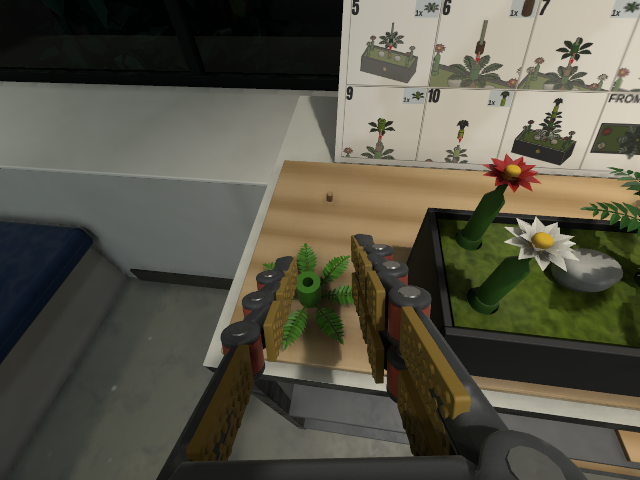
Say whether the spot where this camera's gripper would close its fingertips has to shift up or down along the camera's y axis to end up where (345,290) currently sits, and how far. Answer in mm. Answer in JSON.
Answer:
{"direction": "down", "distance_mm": 21}

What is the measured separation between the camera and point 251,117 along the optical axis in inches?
35.79

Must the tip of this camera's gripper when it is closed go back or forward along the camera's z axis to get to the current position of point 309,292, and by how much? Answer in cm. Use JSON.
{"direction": "forward", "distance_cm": 6.4}

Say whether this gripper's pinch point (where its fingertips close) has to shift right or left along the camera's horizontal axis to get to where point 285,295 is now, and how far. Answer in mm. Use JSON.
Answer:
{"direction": "left", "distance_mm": 20}

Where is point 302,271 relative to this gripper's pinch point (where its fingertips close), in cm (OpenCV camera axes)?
(-1.9, 0.6, 10.0)

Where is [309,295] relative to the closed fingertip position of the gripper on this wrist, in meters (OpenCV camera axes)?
(-0.012, 0.022, 0.068)

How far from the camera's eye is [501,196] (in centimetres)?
16.5

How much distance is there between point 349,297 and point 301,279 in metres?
0.045

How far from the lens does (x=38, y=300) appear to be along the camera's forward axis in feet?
2.789

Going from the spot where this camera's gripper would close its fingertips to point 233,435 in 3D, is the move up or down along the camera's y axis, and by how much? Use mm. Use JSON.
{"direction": "down", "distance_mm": 33}

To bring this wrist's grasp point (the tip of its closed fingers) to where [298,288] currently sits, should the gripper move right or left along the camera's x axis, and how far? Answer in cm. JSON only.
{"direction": "left", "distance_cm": 2.1}

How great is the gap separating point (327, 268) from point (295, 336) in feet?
0.229

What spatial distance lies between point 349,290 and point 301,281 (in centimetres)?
4.4

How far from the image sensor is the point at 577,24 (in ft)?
0.988

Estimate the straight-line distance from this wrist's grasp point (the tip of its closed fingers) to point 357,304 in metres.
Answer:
0.024

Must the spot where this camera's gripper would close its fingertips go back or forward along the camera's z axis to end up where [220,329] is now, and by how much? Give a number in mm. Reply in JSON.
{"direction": "forward", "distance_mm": 89}

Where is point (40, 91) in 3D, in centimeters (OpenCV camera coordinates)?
(-107.6, -57.2, 107.5)

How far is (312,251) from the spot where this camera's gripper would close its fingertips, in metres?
0.109

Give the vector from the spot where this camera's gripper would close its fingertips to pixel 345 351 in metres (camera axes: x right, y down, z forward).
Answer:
(0.018, 0.068, 0.064)

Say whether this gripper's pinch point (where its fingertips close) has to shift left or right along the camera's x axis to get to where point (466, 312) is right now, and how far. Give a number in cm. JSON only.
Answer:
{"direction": "right", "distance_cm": 8.7}
